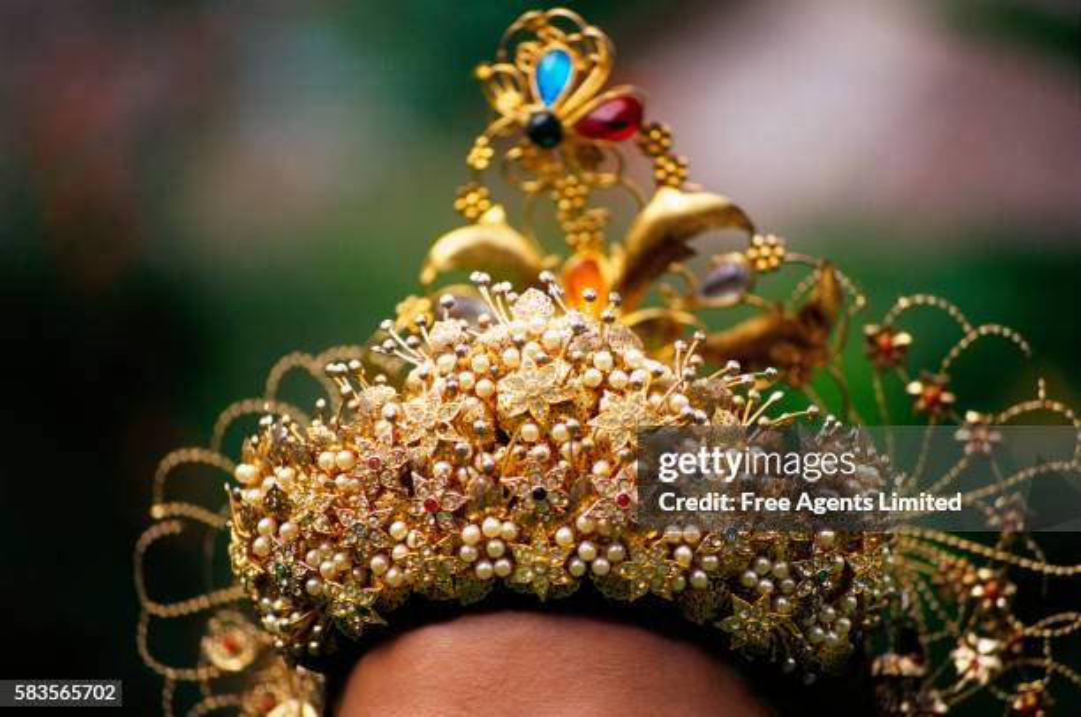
<question>checking depth order, the gold filigree flower at (534, 391) or the gold ornament spike at (670, 235) nearer the camera?
A: the gold filigree flower
B: the gold ornament spike</question>
<answer>A</answer>
<question>checking depth order, the spot at (45, 435) or the red gemstone at (612, 119) nearer the camera?
A: the red gemstone at (612, 119)
B: the spot at (45, 435)</question>
<answer>A</answer>
<question>checking depth order, the spot at (931, 601) or the spot at (661, 490) nearer the camera?
A: the spot at (931, 601)
B: the spot at (661, 490)</question>
<answer>B</answer>
<question>I want to know how far the red gemstone at (612, 119) is from the gold filigree flower at (534, 391).
A: 0.265 m
B: 0.063 m
C: 0.130 m</question>
<answer>C</answer>
<question>what is distance of the spot at (937, 521) to the camera
A: 0.610 m
B: 1.147 m</question>
<answer>A</answer>
<question>How far is it from the gold ornament spike at (670, 235) over to the spot at (661, 490)?
A: 0.136 m
B: 0.064 m
C: 0.030 m
D: 0.292 m</question>
<answer>A</answer>
